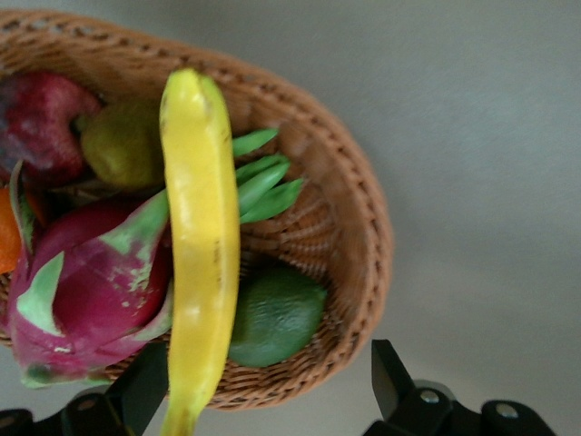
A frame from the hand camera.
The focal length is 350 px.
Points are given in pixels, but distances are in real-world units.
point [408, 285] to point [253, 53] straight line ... 0.223 m
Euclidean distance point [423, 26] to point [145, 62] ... 0.189 m
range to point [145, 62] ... 0.188 m
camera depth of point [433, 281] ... 0.294 m
